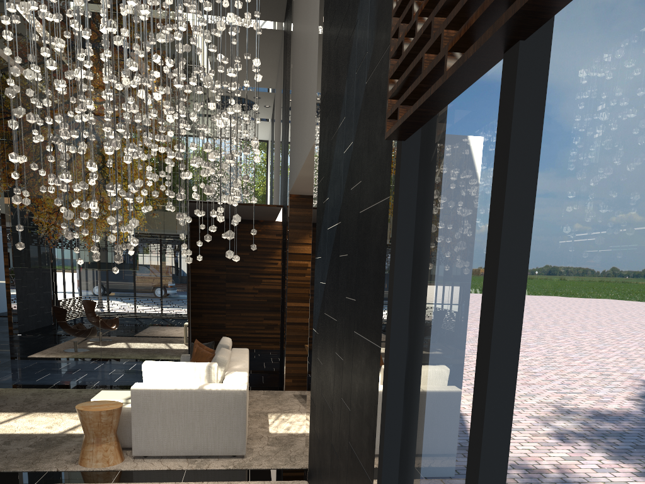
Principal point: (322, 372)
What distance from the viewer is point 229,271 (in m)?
11.8

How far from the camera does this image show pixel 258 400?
7384 mm

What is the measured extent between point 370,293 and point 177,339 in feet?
23.8

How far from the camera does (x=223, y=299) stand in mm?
11889

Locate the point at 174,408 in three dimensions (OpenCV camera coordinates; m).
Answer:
(-1.34, 0.32, 4.91)

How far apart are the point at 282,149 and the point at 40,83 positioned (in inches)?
136

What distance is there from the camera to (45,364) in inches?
348

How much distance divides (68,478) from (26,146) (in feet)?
17.3

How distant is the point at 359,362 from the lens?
8.14ft

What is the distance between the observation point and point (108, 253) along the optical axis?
7.79 metres

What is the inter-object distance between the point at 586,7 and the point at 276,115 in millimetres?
8618

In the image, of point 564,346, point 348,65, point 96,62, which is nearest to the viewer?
point 564,346

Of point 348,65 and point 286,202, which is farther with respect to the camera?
point 286,202

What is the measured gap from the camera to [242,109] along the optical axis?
27.9ft

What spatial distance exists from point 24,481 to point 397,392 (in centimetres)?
383

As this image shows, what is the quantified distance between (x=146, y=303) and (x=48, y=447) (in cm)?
411

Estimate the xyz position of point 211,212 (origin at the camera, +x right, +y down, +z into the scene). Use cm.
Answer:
(-68, -99, 334)

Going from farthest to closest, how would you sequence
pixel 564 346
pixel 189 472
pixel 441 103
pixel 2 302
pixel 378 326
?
pixel 2 302
pixel 189 472
pixel 378 326
pixel 441 103
pixel 564 346

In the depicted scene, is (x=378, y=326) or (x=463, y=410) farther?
(x=378, y=326)

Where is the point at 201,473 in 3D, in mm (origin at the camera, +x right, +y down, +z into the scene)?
(-1047, 876, 4712)

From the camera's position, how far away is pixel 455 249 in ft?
4.35

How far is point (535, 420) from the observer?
0.94m

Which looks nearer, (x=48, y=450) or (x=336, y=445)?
(x=336, y=445)
